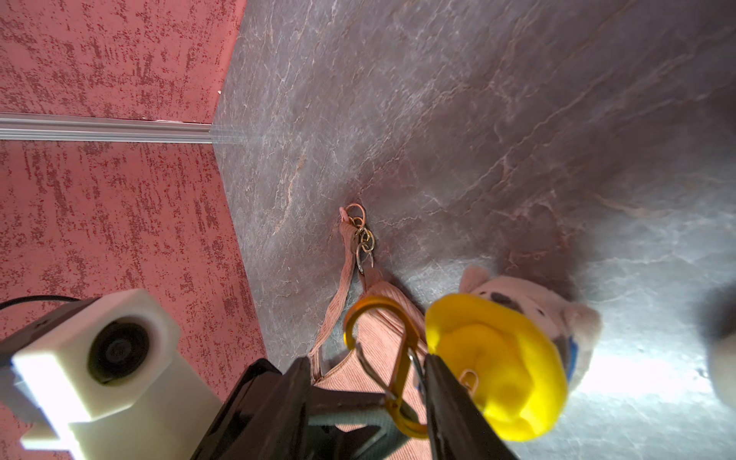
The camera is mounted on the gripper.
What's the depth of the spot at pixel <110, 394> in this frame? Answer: Somewhere near 91 mm.
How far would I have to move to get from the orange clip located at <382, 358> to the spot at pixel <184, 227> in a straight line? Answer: That's roughly 570 mm.
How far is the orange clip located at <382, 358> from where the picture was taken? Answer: Close to 258 mm.
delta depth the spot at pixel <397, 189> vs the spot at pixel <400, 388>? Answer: I'd say 127 mm.
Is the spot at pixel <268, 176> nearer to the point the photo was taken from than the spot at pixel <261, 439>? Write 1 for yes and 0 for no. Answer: 0
